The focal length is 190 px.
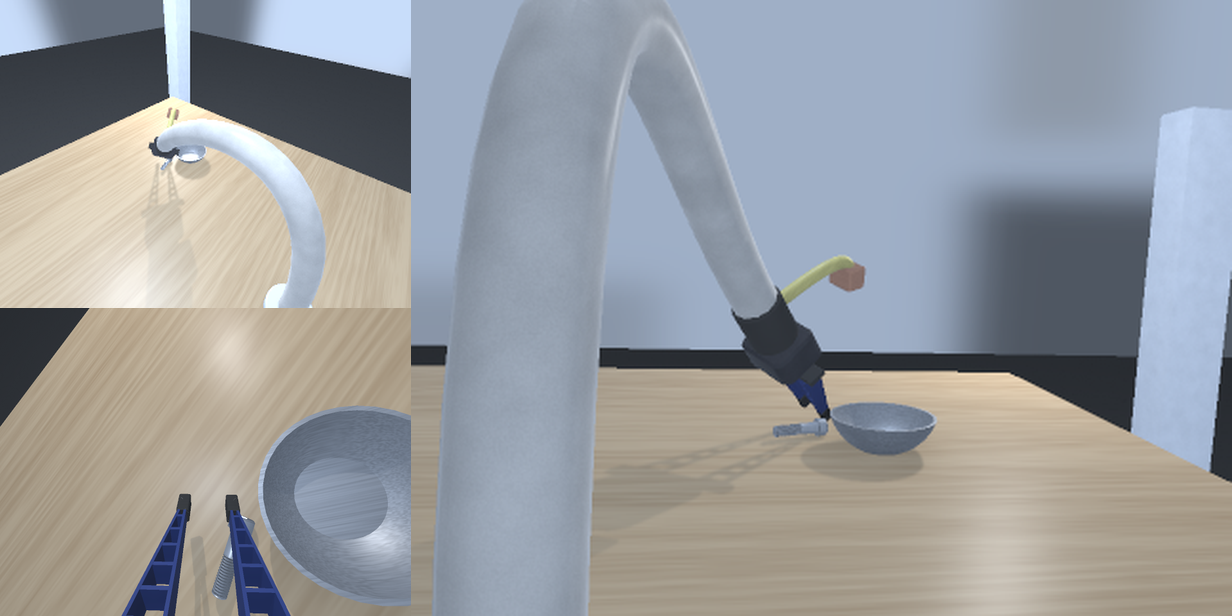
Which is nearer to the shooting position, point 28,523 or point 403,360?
point 403,360

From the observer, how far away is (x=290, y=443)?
130 millimetres

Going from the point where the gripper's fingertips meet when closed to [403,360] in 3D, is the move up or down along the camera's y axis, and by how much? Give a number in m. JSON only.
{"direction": "up", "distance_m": 0.106}

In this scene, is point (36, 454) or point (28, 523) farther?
point (36, 454)

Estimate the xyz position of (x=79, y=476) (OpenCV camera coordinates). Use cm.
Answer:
(-13.9, 1.6, 20.6)

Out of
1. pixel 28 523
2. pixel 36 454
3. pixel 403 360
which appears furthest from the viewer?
pixel 36 454

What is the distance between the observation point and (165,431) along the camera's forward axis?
18.8 cm

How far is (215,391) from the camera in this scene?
0.598ft

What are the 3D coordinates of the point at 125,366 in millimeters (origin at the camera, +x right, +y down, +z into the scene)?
(-96, -114, 223)

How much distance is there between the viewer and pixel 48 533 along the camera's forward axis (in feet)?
0.66

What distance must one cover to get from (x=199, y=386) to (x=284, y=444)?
107mm

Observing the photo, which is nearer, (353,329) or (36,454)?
(353,329)

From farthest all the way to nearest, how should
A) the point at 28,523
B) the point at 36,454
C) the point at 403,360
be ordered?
the point at 36,454 > the point at 28,523 > the point at 403,360

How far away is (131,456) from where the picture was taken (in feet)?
0.63

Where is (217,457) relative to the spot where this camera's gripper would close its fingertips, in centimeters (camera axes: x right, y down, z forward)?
(0.8, -3.2, 2.6)

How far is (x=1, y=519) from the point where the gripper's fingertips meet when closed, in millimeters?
264

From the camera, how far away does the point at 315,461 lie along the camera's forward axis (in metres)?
0.14

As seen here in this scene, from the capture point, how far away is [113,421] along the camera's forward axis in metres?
0.21

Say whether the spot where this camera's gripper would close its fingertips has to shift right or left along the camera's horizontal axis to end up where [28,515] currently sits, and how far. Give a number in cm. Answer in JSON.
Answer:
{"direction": "left", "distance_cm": 20.4}

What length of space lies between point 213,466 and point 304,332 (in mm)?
147

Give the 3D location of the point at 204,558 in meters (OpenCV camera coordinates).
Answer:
(0.000, 0.079, 0.151)

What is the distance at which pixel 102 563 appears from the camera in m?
0.18

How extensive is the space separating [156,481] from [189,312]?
0.20m

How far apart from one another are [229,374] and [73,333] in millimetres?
244

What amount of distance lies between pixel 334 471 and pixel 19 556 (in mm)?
318

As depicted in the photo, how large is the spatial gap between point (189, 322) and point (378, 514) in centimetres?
24.8

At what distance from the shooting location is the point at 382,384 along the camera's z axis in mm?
143
